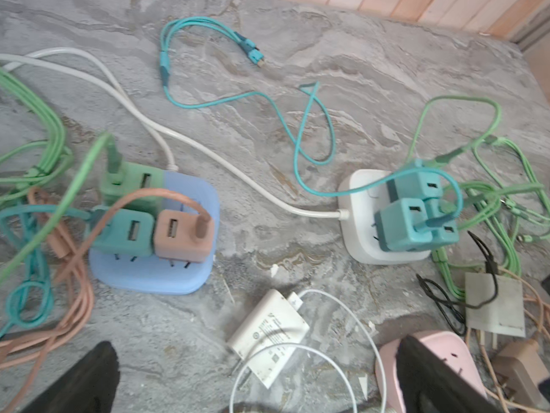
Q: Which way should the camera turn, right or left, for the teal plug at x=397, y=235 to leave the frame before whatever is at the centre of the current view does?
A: left
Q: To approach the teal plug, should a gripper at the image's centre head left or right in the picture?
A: right
